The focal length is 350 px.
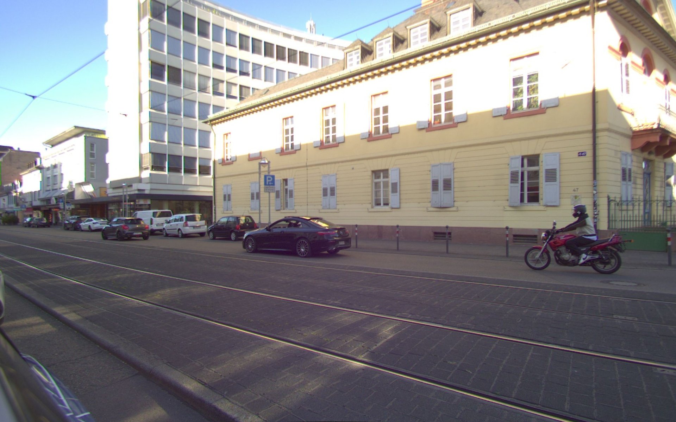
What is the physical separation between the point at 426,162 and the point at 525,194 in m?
4.56

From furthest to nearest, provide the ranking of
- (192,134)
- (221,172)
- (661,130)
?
(192,134)
(221,172)
(661,130)

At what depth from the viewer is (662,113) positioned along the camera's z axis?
1324cm

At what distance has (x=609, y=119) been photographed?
12.7 m

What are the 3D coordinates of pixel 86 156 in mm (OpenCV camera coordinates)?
(-35174, -7392, 50072)

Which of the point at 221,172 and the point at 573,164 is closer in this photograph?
the point at 573,164

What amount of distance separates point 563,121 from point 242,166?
2035cm

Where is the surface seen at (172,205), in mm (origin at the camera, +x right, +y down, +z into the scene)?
(-20883, -519, 45705)

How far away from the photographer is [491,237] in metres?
15.2

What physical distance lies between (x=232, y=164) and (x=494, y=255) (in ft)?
67.9

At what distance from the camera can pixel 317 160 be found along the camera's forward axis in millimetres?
21569

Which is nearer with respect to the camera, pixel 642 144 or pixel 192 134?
pixel 642 144

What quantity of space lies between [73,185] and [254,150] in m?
42.8

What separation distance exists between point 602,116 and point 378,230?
10450 millimetres

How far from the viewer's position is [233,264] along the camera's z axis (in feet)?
33.7

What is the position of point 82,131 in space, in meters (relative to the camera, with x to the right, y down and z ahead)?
(-38.33, -11.64, 53.90)

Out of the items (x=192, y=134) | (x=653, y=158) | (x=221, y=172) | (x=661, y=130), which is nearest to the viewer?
(x=661, y=130)

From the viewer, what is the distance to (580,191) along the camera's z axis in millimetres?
13166

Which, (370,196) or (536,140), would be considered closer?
(536,140)

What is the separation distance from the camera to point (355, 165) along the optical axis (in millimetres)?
19785

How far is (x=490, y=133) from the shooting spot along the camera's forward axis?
15181 mm

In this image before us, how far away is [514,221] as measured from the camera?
14.6 metres

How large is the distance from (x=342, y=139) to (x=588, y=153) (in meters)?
11.7
